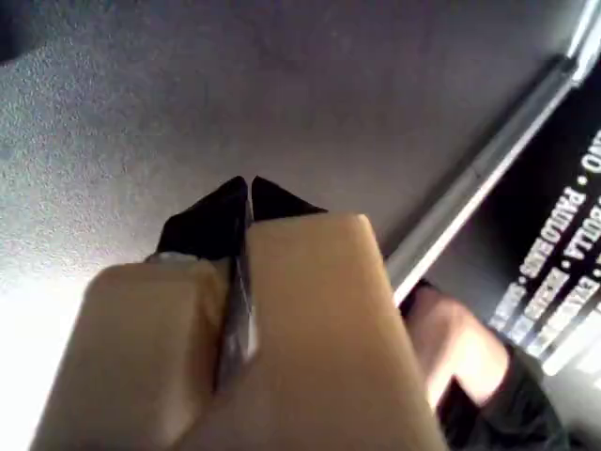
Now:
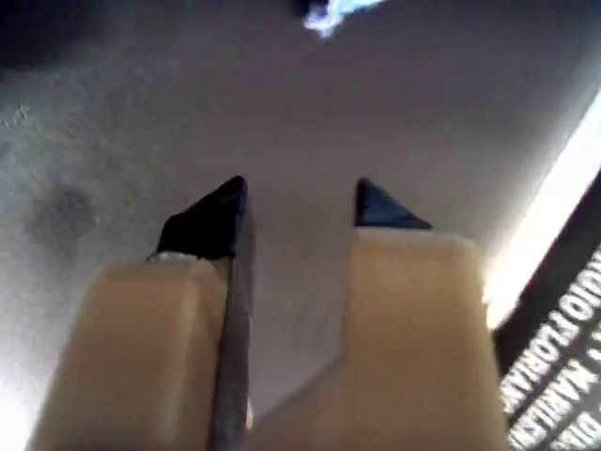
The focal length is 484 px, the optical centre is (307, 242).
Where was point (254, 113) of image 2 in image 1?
out of view
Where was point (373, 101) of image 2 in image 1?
out of view
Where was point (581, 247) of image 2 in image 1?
out of view
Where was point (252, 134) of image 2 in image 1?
out of view
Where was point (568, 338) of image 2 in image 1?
out of view
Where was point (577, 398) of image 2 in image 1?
out of view
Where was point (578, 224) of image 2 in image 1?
out of view
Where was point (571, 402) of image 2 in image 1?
out of view
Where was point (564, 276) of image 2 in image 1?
out of view
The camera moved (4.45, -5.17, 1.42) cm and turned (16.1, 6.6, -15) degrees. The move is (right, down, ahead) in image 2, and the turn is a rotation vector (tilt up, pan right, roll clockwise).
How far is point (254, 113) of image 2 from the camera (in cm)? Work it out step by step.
Match in image 1: out of view, so can't triangulate
Estimated depth ≈ 20.2 cm
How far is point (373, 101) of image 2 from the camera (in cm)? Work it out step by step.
Match in image 1: out of view, so can't triangulate
Estimated depth ≈ 23.5 cm
